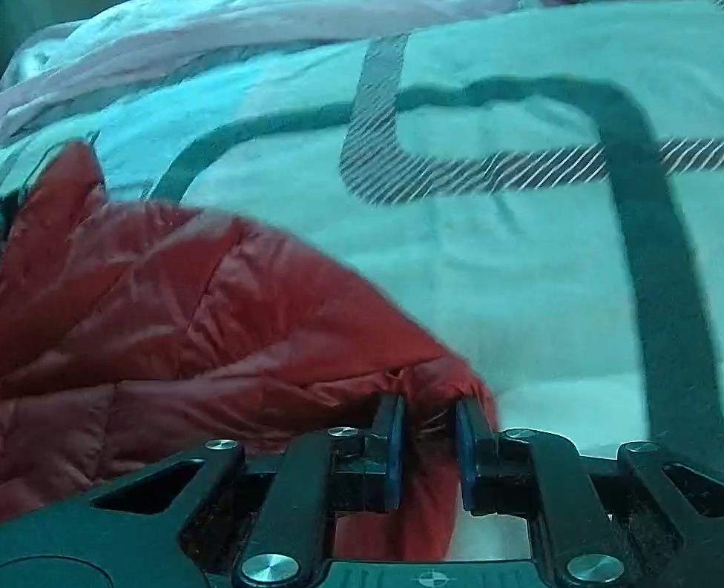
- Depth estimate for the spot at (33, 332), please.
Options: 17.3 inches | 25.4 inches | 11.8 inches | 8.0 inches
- 8.0 inches
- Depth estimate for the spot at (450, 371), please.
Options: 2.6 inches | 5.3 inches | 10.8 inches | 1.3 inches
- 5.3 inches
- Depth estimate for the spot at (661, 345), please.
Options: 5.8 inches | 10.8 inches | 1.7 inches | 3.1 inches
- 5.8 inches
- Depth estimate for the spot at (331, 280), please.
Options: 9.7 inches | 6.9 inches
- 6.9 inches
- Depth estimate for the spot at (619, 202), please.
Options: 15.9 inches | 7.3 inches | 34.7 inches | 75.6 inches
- 7.3 inches
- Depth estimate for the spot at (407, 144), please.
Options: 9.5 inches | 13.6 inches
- 9.5 inches
